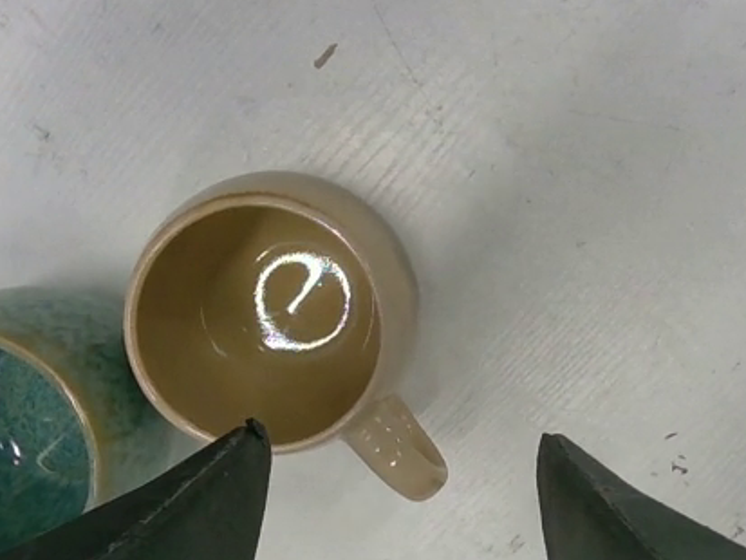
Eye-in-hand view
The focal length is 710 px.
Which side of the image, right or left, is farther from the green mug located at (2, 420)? right
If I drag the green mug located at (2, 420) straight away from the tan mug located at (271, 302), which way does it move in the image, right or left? left
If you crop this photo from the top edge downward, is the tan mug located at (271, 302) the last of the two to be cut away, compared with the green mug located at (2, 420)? no
